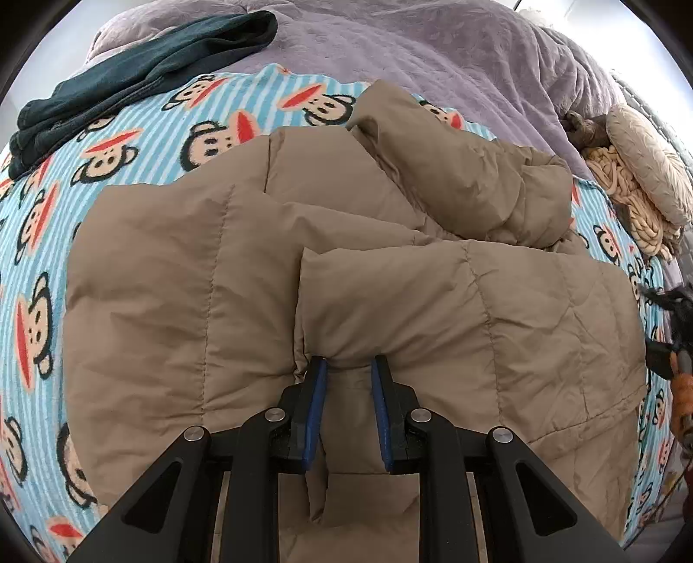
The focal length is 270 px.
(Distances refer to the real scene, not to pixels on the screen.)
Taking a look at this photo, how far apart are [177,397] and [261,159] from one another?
12.4cm

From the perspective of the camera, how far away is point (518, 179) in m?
0.169

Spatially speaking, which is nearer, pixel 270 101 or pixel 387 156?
pixel 387 156

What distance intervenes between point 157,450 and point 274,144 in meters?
0.163

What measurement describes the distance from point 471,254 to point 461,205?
0.057 m

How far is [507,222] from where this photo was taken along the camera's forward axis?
0.549 feet

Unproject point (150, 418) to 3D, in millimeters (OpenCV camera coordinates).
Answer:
(-77, 48, 75)

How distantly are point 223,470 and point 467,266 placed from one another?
125 mm

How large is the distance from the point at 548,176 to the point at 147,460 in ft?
1.131

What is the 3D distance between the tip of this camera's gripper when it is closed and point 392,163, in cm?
12.6

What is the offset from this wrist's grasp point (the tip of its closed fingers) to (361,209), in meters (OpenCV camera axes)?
(0.007, -0.081, 0.008)

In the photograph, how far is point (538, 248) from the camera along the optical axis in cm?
18.9

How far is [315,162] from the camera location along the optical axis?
0.134m

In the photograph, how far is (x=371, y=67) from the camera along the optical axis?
0.918 feet

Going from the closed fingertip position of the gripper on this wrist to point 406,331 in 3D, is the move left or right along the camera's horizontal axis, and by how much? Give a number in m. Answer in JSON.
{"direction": "right", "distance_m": 0.024}

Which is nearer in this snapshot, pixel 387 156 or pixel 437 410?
pixel 437 410

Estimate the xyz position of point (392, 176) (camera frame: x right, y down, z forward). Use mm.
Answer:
(28, -75, 156)

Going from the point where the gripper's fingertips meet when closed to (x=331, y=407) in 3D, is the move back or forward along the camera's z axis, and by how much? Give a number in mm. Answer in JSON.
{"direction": "back", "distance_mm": 26}

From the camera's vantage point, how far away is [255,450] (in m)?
0.059

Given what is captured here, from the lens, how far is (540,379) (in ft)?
0.334

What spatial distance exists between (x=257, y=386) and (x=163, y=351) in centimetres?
4.1

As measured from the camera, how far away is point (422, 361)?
11.0 cm

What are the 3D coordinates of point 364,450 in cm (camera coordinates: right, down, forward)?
(0.7, 6.5, 9.8)

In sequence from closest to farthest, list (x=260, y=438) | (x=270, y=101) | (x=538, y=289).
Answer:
(x=260, y=438) → (x=538, y=289) → (x=270, y=101)

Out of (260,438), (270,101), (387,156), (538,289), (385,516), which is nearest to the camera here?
(260,438)

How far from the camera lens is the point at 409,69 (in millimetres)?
308

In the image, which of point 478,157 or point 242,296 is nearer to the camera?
point 242,296
